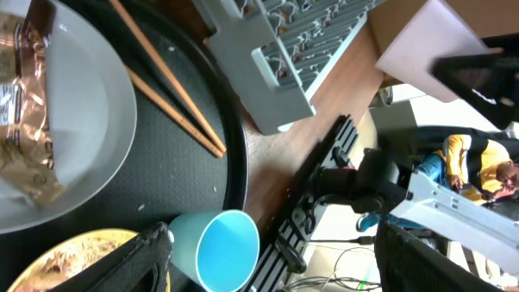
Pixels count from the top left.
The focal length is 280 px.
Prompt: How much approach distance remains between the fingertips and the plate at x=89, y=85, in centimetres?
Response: Something like 18.5 cm.

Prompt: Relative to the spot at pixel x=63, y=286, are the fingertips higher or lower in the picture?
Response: The fingertips are higher in the picture.

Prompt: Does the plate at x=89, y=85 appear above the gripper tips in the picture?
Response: Yes.

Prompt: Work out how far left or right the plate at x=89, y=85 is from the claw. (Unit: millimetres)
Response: About 175 mm left, I think.

